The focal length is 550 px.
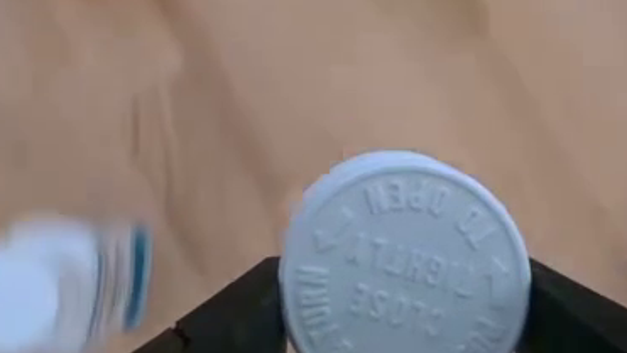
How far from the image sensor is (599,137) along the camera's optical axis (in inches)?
10.12

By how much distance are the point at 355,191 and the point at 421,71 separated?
0.19 m

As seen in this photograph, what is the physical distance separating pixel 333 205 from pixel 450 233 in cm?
2.0

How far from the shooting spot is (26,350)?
0.19m

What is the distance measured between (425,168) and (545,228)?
0.19m

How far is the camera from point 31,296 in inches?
7.53

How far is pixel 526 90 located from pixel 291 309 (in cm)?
21.3

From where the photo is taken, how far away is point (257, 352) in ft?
0.26

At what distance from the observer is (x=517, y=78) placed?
26.3 centimetres

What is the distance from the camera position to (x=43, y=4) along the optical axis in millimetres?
288

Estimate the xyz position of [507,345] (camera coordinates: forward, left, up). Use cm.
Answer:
(8.8, -3.2, -2.8)

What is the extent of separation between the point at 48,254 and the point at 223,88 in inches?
4.54

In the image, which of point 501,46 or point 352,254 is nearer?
point 352,254

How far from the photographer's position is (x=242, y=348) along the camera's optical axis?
0.07 metres

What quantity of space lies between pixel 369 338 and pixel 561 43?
0.23m

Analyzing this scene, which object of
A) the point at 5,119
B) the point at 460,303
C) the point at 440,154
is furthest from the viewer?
the point at 5,119

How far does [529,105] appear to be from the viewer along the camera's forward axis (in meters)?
0.26

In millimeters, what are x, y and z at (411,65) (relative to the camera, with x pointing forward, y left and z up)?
(268, -49, 55)

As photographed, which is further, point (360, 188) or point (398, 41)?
point (398, 41)

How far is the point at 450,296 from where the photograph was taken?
0.09m

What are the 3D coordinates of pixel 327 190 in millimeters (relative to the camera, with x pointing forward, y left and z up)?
(91, -2, -2)

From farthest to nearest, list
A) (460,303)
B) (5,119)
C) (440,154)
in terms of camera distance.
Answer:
(5,119), (440,154), (460,303)
